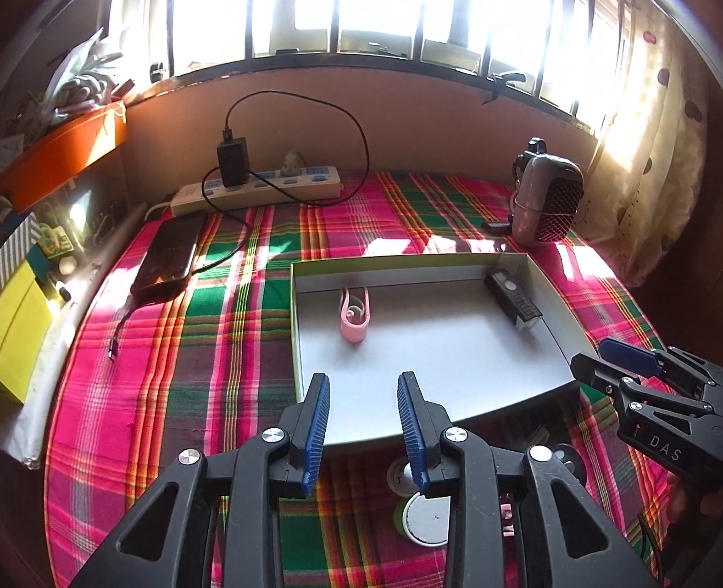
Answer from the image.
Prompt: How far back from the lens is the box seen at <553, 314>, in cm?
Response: From the lens, the box seen at <553, 314> is about 23.2 cm away.

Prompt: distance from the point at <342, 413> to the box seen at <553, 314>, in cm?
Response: The straight-line distance between the point at <342, 413> and the box seen at <553, 314> is 21.8 cm.

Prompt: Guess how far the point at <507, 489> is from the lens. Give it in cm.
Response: In camera coordinates, the point at <507, 489> has a depth of 6.0 cm.

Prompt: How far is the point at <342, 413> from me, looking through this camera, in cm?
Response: From where the picture was taken, the point at <342, 413> is about 17.5 cm away.

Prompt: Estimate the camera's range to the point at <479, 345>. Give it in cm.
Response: Along the camera's viewing axis, the point at <479, 345> is 22.1 cm out.

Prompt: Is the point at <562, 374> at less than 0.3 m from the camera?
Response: yes

